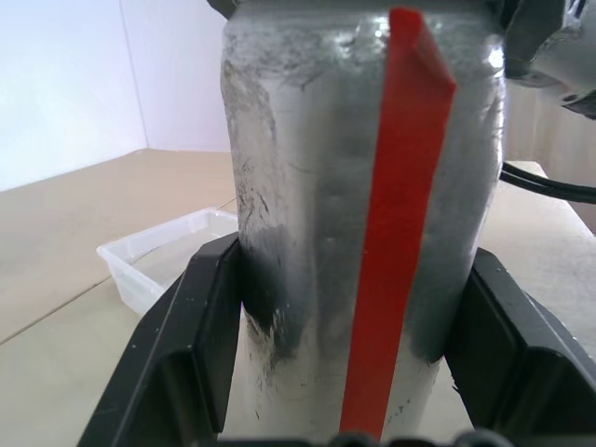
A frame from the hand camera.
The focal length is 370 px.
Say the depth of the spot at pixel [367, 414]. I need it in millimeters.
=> 79
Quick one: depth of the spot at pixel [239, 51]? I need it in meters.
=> 0.064
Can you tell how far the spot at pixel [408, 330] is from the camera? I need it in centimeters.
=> 7.0
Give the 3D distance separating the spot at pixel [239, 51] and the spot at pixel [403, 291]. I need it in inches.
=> 2.0
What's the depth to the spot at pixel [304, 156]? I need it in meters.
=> 0.059
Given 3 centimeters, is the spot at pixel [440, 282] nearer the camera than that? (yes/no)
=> No.
